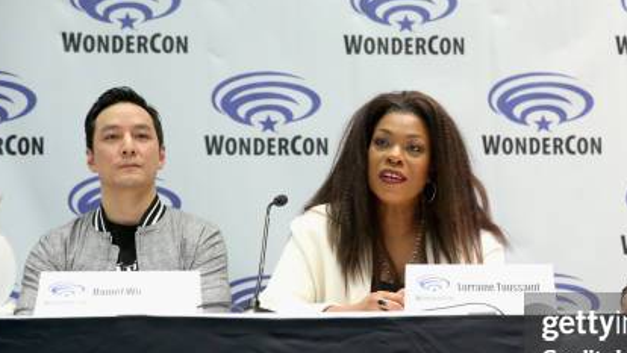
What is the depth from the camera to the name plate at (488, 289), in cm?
281.2
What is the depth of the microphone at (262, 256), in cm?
325.1
